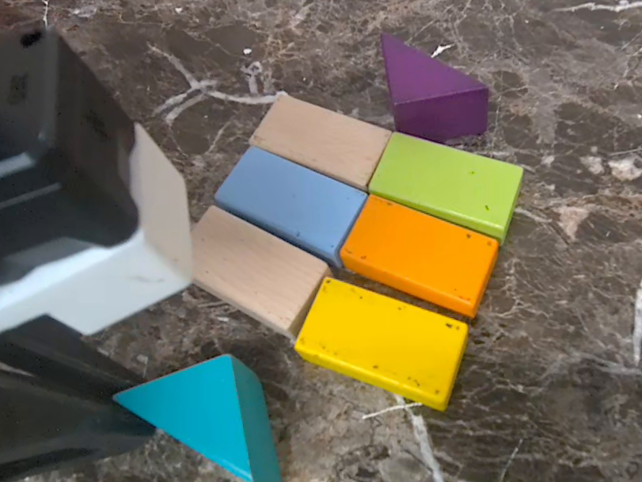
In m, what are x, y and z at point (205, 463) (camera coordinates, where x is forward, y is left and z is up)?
(0.207, 0.039, -0.076)

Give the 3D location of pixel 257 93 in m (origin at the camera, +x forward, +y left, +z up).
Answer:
(0.284, 0.029, 0.070)

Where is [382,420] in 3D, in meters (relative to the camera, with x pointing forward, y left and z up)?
(0.197, -0.024, -0.062)

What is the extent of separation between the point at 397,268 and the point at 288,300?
0.143ft

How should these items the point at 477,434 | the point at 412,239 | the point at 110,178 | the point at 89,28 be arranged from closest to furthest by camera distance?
the point at 110,178, the point at 477,434, the point at 412,239, the point at 89,28

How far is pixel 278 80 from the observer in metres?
0.285

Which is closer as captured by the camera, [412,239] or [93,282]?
[93,282]

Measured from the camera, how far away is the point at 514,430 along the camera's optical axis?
18.2cm

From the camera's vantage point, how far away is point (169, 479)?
20.7 centimetres

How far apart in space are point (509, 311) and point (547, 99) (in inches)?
4.11

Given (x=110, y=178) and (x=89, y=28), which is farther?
(x=89, y=28)

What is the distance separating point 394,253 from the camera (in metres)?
0.210

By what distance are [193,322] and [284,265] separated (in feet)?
0.151

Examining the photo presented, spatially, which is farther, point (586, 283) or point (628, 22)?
point (628, 22)

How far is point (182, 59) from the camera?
30.7 centimetres

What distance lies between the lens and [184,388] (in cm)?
18.9

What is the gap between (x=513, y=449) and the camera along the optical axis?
180 mm

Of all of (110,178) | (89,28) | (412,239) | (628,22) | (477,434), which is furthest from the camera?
(89,28)

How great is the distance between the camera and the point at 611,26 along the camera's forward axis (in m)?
0.252

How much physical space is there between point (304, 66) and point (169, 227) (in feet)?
0.611

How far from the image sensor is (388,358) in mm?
191

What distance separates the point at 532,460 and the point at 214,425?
0.108m

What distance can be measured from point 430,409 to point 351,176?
0.316ft
